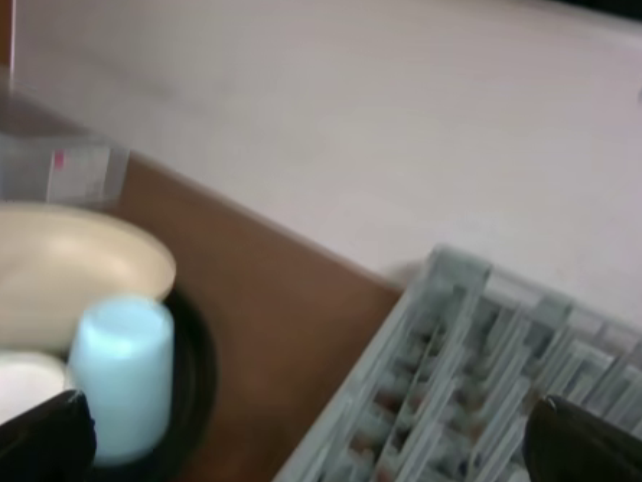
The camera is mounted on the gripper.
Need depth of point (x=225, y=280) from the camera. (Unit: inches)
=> 21
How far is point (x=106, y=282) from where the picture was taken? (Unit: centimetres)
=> 45
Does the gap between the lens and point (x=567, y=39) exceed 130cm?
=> Nope
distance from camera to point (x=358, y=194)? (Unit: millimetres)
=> 672
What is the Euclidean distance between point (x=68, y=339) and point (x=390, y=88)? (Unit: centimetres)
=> 48
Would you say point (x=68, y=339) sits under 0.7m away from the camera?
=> Yep
